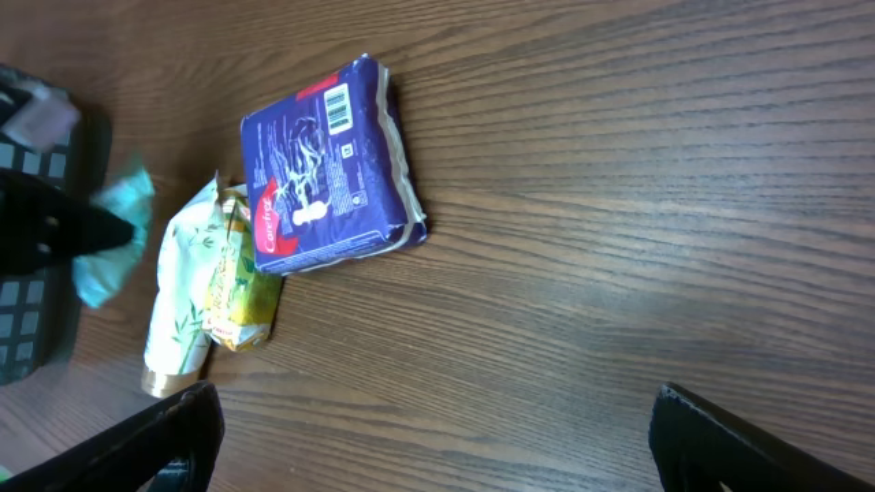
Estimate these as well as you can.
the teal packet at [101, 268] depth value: 36cm
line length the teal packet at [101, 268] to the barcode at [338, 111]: 24cm
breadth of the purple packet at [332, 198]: 12cm
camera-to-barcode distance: 30cm
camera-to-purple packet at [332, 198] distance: 29cm
